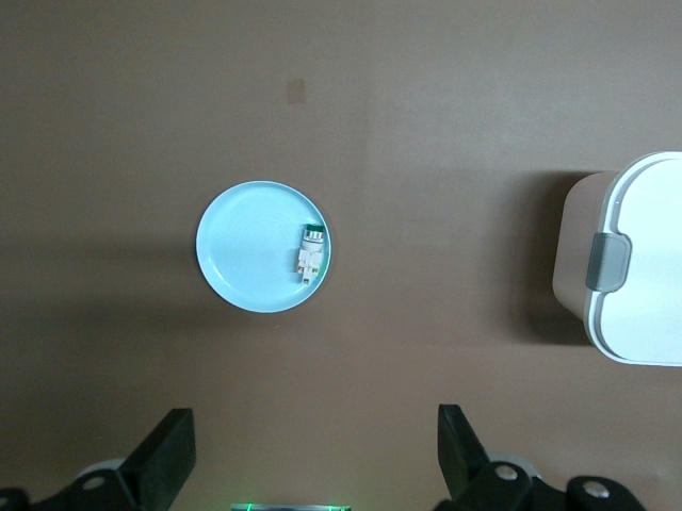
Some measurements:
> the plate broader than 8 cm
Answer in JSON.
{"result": true}
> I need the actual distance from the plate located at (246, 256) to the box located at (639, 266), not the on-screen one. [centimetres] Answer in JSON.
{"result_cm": 48.1}
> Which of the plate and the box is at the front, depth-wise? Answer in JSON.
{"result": "box"}
